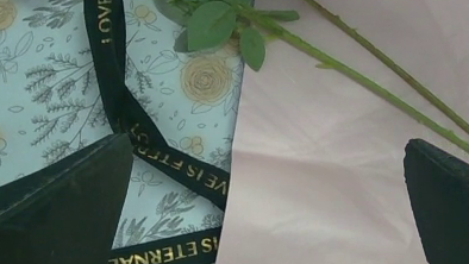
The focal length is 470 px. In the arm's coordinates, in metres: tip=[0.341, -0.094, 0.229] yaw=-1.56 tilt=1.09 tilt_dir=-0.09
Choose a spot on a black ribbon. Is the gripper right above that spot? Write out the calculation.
Black ribbon: at (191, 250)
Where the gripper would land: (216, 169)
Gap right in the image ≈ -0.015 m
Gap up in the image ≈ -0.057 m
Image right, in the arm's axes = (cos(yaw), sin(yaw)) = (cos(-1.56), sin(-1.56)) = (0.011, -1.000)
Image up, in the arm's axes = (-sin(yaw), cos(yaw)) = (1.000, 0.011)
Move = gap right × image right + gap up × image up = -0.015 × (0.011, -1.000) + (-0.057) × (1.000, 0.011) = (-0.057, 0.014) m
Goal = tip + move = (0.341, -0.094) + (-0.057, 0.014) = (0.284, -0.080) m
Length of the move = √((-0.057)² + 0.014²) = 0.059 m
Lined up (within 0.02 m)? 0.059 ≥ 0.02, so no
